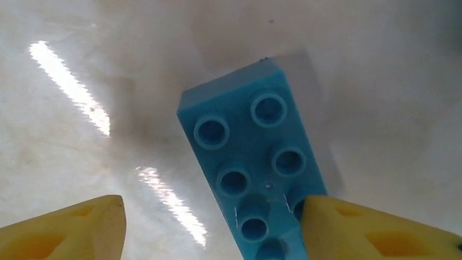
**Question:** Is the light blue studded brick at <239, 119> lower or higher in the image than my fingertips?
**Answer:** higher

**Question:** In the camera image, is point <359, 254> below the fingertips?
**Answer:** yes

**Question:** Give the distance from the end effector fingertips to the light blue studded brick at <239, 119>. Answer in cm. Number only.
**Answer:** 2.8

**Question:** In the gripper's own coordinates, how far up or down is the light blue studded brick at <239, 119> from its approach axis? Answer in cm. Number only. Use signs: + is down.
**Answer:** -2.6

